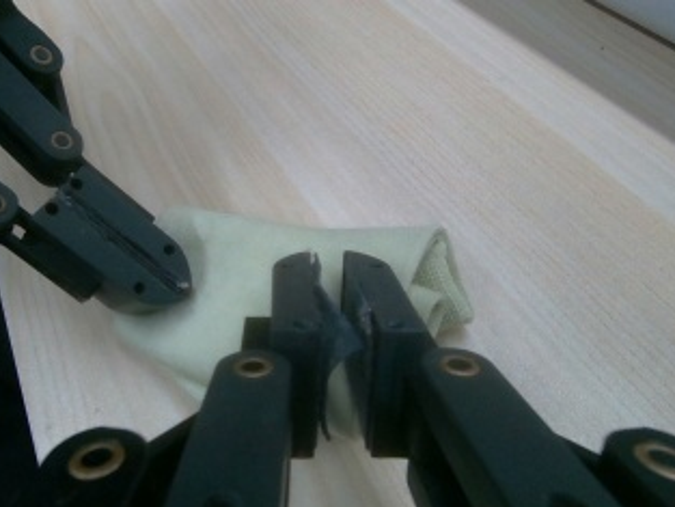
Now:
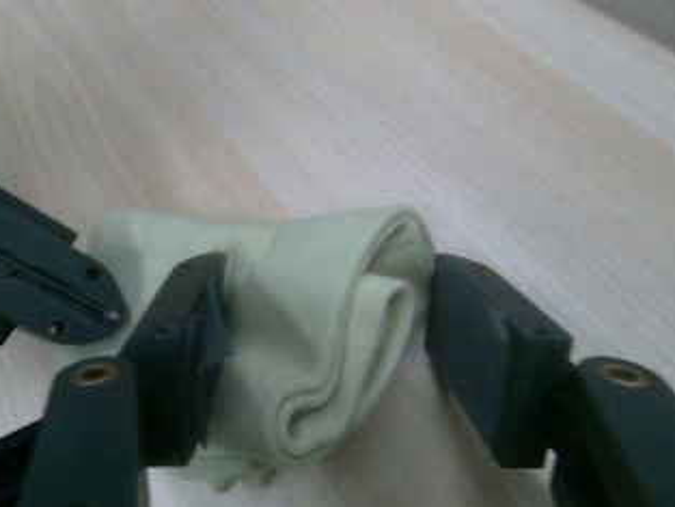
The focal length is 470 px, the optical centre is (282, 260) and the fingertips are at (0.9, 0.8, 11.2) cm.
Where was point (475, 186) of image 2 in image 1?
[484, 218]
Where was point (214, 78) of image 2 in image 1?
[265, 109]
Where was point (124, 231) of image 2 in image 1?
[188, 222]
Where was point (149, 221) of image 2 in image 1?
[212, 216]
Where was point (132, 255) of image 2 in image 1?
[197, 243]
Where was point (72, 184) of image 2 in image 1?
[130, 183]
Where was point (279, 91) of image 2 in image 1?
[321, 125]
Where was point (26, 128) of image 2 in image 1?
[91, 132]
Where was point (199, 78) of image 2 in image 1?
[252, 107]
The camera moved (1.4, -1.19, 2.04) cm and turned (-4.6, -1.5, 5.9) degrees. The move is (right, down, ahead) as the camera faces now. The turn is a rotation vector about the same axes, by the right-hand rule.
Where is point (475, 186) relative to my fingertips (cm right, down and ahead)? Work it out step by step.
Same point in image 1: (484, 218)
Lens distortion: small
With the camera's turn undone = (484, 218) rotated by (4.6, 1.5, -5.9) degrees = (494, 157)
Disparity in y = 157 − 186 = -29 px
Pixels from centre = 157 − 260 = -103 px
Depth = (focal length × move down − pixels from centre × move ahead) ÷ disparity = (470 × (-1.19) − (-103) × 2.04) ÷ (-29) = (-559.3 − (-210.12)) ÷ (-29) = -349.18 ÷ (-29) = 12.0 cm
Right of the camera = (x − centre x) × depth ÷ focal length = (475 − 282) × 12.0 ÷ 470 = 4.9 cm
Down from the camera = (y − centre y) × depth ÷ focal length = (186 − 260) × 12.0 ÷ 470 = -1.9 cm
From the fingertips = (right, down, depth) − fingertips = (4.9, -1.9, 12.0) − (0.9, 0.8, 11.2) = (4.0, -2.7, 0.8) cm
Is that point where the fingertips would close? no
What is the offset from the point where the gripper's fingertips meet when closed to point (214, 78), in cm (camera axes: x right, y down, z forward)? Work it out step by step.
Same point in image 1: (265, 109)
Lens distortion: small
With the camera's turn undone = (265, 109) rotated by (4.6, 1.5, -5.9) degrees = (259, 68)
Disparity in x = 259 − 214 = 45 px
Pixels from centre = 259 − 282 = -23 px
Depth = (focal length × move right − pixels from centre × move ahead) ÷ disparity = (470 × 1.4 − (-23) × 2.04) ÷ 45 = (658 − (-46.92)) ÷ 45 = 704.92 ÷ 45 = 15.7 cm
Right of the camera = (x − centre x) × depth ÷ focal length = (214 − 282) × 15.7 ÷ 470 = -2.3 cm
Down from the camera = (y − centre y) × depth ÷ focal length = (78 − 260) × 15.7 ÷ 470 = -6.1 cm
From the fingertips = (right, down, depth) − fingertips = (-2.3, -6.1, 15.7) − (0.9, 0.8, 11.2) = (-3.2, -6.9, 4.5) cm
Is that point where the fingertips would close? no
